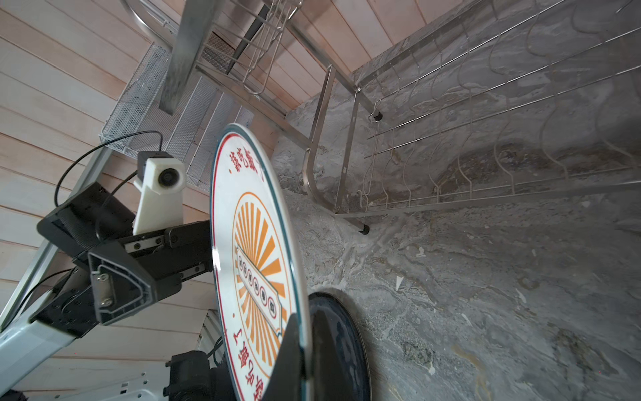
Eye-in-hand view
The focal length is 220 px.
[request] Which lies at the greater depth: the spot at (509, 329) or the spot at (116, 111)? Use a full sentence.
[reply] When the spot at (509, 329) and the spot at (116, 111) are compared by camera distance, the farther is the spot at (116, 111).
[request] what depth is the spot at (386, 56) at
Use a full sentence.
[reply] Looking through the camera, the spot at (386, 56) is about 521 mm away.
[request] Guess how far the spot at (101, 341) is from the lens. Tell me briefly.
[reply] The spot at (101, 341) sits 594 mm from the camera.
